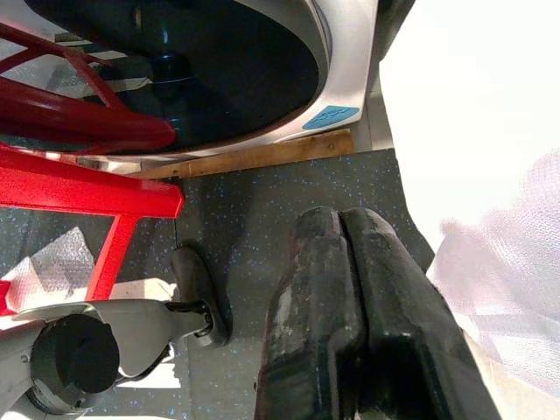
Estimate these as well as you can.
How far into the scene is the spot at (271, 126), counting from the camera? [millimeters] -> Roughly 583 mm
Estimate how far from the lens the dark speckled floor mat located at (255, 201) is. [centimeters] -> Roughly 66.1 cm
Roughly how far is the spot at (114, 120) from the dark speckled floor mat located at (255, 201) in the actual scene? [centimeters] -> Roughly 27.2 cm
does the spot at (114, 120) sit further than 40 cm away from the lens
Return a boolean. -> True
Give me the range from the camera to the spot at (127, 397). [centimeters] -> Roughly 69.9 cm
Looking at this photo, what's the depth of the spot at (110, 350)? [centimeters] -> Roughly 33.6 cm
